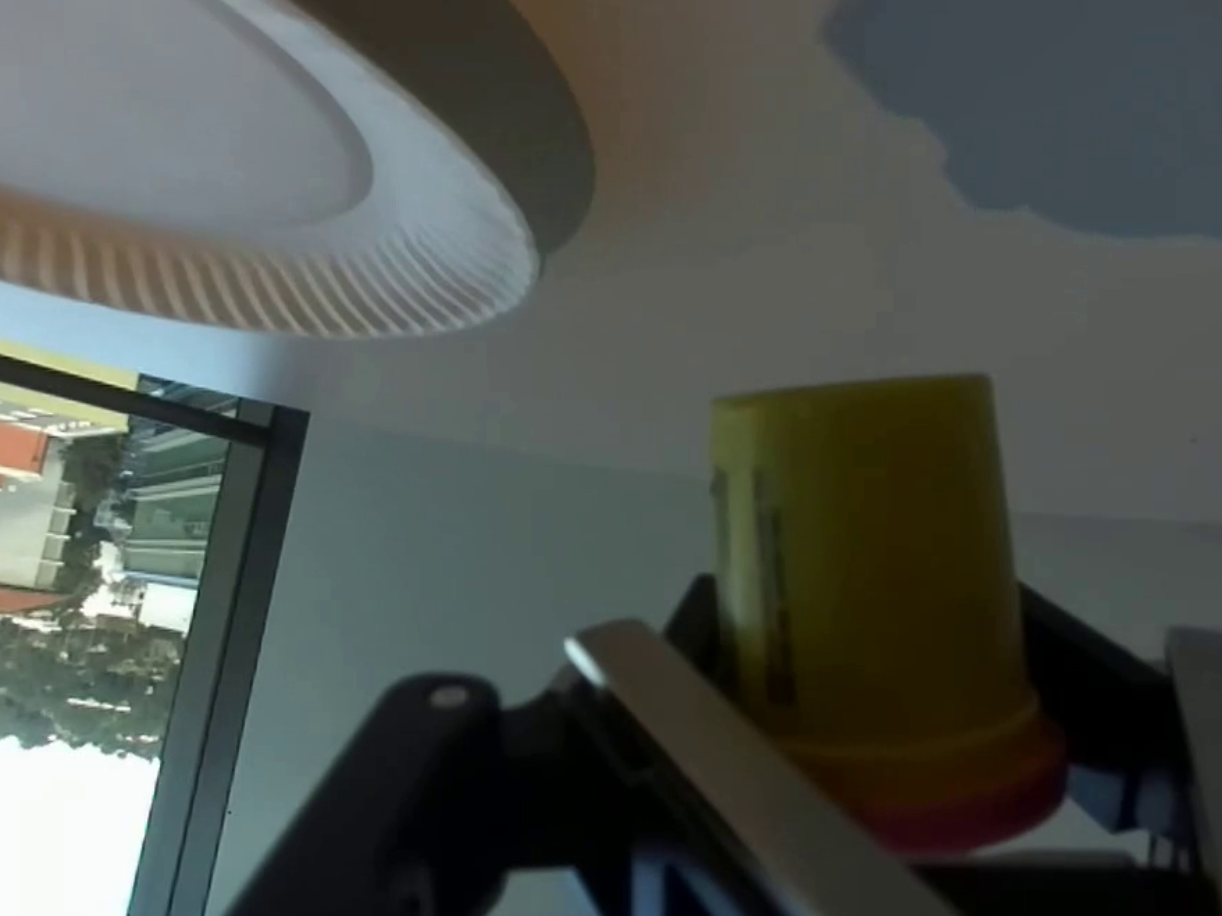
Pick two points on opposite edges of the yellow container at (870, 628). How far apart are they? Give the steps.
Real span ≈ 3.8 cm
Opposite edges: (722, 648), (1017, 589)
Apparent span = sqrt((1017 - 722)^2 + (648 - 589)^2) = 301 px
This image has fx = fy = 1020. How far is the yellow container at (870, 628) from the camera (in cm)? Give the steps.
Depth = focal length * real span / apparent span = 1020 * 3.8 / 301 = 12.9 cm
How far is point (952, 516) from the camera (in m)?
0.123
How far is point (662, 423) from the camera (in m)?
0.442
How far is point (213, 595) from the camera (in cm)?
154.7
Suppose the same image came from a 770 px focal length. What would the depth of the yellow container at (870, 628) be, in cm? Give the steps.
Depth = focal length * real span / apparent span = 770 * 3.8 / 301 = 9.7 cm
